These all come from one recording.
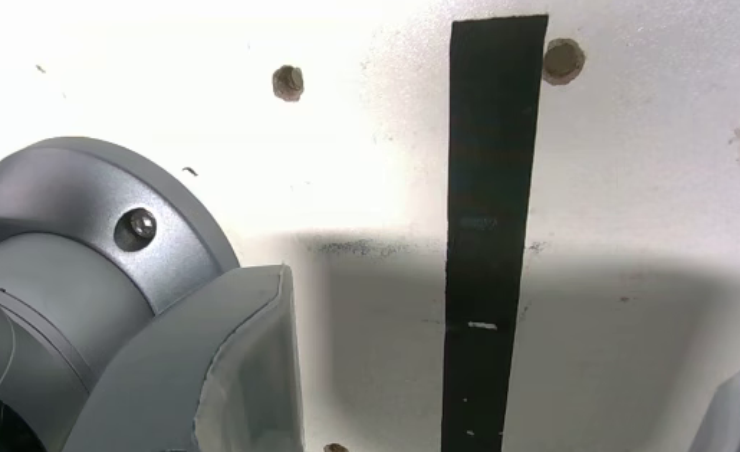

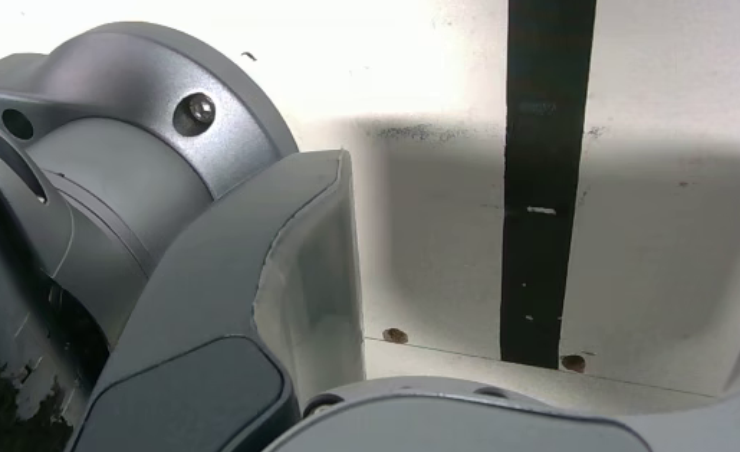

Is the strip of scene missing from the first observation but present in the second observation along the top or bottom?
Bottom

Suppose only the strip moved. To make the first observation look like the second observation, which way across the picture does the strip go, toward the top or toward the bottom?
Toward the top

